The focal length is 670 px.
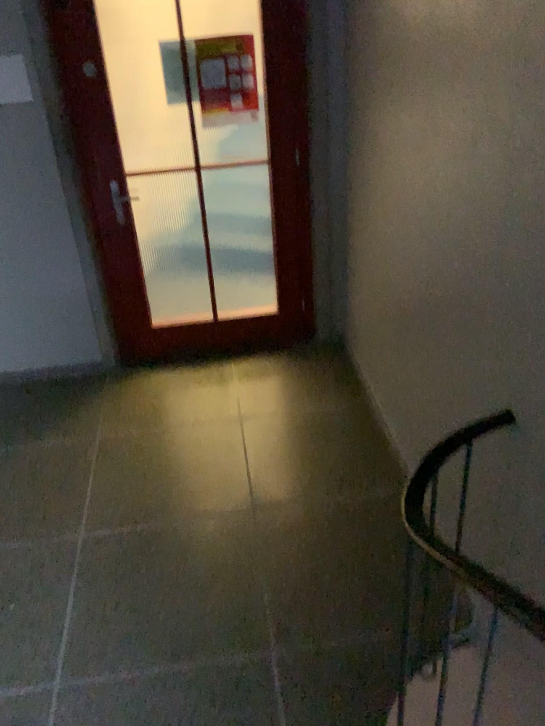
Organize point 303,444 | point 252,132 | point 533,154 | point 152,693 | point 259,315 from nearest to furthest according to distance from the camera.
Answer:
point 533,154 → point 152,693 → point 303,444 → point 252,132 → point 259,315

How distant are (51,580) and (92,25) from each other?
8.03ft

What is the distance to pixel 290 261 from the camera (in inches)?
149

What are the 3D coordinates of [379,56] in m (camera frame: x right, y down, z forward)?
(0.41, -1.19, 2.57)

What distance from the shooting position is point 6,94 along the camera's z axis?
3.09 m

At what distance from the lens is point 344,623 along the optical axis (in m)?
2.35

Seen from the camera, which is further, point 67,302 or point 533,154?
point 67,302

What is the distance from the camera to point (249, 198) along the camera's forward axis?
3.58 meters

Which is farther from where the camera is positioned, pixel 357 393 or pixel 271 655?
pixel 357 393

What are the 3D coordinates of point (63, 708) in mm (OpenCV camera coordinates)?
(-665, 1103, 2137)

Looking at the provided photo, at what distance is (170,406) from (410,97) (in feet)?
6.53

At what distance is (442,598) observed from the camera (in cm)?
219

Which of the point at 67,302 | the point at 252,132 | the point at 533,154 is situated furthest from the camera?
the point at 67,302

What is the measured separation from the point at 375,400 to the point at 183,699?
1678 mm

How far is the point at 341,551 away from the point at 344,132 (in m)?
1.97

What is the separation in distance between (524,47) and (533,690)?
1709 mm

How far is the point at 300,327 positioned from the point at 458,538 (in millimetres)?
2139

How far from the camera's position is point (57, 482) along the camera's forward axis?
121 inches

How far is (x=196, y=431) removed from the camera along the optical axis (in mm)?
3355

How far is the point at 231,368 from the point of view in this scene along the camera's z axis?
385 centimetres

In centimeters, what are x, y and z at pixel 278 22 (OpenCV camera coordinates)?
(3, -164, 318)

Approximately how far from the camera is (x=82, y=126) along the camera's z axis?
3286mm

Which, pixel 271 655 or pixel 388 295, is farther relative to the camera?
pixel 388 295
